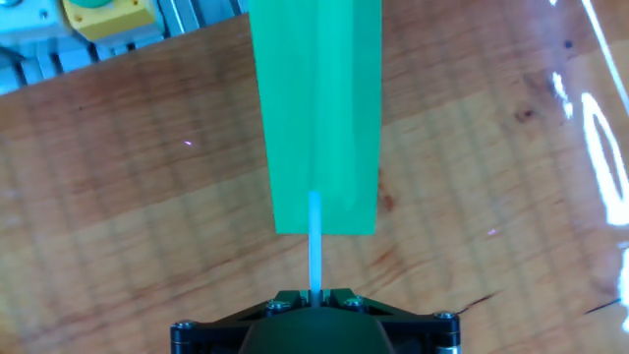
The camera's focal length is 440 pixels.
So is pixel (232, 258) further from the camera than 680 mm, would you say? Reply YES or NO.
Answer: NO
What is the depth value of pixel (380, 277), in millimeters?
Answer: 491 mm
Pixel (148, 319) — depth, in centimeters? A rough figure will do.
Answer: 47 cm
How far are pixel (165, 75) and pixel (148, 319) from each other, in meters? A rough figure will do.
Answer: 0.26 m
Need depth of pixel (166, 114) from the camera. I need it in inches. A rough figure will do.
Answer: 19 in
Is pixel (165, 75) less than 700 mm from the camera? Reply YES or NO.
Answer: YES
